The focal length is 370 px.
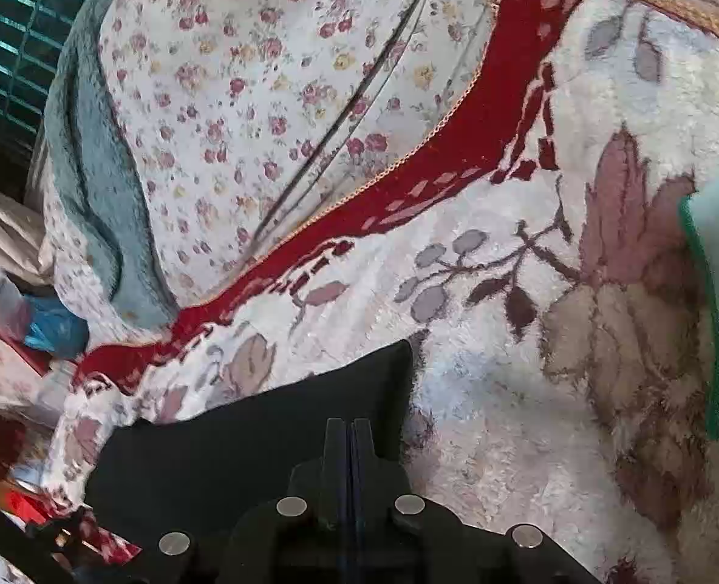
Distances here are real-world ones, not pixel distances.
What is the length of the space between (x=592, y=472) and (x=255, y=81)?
544mm

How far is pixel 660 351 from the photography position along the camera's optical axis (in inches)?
4.32

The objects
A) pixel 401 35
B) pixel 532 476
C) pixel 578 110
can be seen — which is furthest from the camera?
pixel 401 35

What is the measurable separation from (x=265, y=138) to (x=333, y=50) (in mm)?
148

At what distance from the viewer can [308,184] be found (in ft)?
1.526

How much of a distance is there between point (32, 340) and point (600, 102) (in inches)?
60.80

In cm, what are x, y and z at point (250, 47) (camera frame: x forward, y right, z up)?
(42.3, -14.2, 34.4)

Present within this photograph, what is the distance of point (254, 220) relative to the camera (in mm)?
516

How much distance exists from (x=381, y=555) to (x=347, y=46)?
0.458 m

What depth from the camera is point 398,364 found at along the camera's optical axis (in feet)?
0.678

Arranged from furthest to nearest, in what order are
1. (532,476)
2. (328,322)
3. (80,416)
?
(80,416) > (328,322) > (532,476)

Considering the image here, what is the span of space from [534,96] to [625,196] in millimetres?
140

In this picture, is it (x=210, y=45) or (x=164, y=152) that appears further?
(x=164, y=152)

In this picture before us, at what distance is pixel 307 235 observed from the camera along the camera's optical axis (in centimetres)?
47.3

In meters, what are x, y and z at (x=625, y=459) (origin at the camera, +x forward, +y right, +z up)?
(0.110, 0.108, -0.062)

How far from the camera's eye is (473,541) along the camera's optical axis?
2.56 inches

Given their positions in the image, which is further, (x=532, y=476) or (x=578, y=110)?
(x=578, y=110)

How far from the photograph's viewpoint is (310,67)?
40.0 centimetres

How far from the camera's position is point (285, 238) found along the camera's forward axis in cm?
52.6

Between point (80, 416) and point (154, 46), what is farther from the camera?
point (80, 416)

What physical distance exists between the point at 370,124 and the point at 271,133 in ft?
0.448

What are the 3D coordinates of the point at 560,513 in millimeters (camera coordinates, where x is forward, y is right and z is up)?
(118, 85, -87)

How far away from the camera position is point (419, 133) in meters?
0.392
